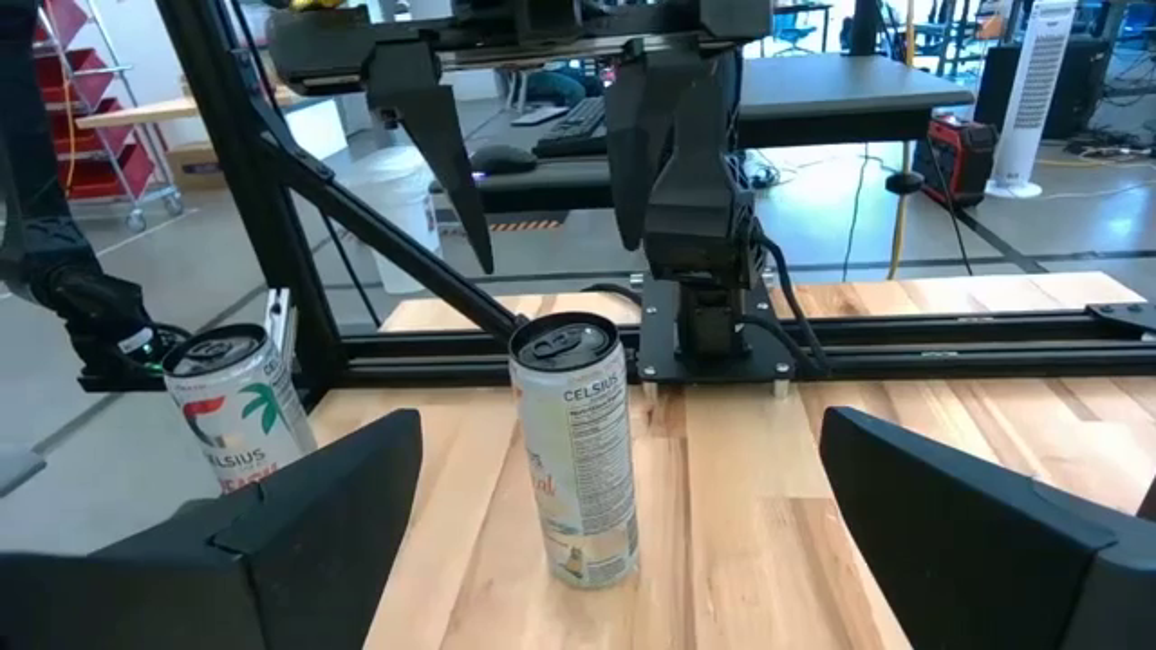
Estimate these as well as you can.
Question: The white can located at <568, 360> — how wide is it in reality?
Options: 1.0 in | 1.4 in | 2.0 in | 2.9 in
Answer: 2.0 in

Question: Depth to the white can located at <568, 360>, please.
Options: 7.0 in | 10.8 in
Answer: 10.8 in

